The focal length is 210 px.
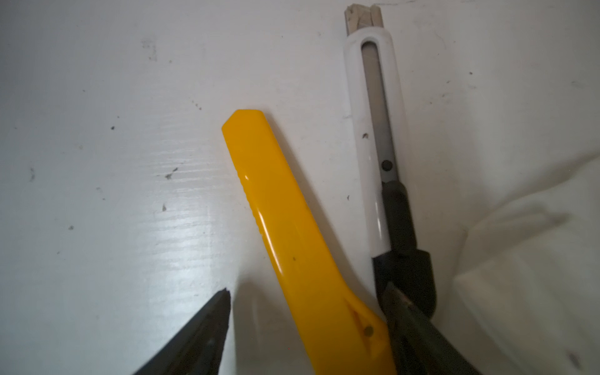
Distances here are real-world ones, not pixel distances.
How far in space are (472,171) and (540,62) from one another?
0.287ft

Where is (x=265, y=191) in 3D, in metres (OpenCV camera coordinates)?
(-0.018, 0.003, 0.098)

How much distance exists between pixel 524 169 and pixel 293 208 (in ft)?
0.446

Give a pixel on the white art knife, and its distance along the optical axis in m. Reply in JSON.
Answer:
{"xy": [369, 130], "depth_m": 0.112}

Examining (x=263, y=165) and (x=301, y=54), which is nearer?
(x=263, y=165)

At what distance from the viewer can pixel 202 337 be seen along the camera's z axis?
0.242ft

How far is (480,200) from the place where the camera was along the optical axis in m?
0.118

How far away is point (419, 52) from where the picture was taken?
0.129m

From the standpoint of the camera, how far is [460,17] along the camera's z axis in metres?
0.135

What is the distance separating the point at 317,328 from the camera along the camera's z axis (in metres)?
0.089

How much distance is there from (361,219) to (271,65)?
0.095 m

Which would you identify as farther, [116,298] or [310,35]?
[310,35]

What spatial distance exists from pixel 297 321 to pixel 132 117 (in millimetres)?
126

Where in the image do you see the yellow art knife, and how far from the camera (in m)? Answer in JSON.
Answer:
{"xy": [282, 221], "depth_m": 0.097}

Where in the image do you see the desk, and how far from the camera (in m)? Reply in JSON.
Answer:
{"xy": [97, 130], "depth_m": 0.109}

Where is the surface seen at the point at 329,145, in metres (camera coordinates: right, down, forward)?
(0.014, -0.020, 0.115)

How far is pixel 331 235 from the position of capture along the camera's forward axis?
0.359ft

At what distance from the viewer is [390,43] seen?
0.118 m

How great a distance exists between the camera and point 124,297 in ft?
0.324
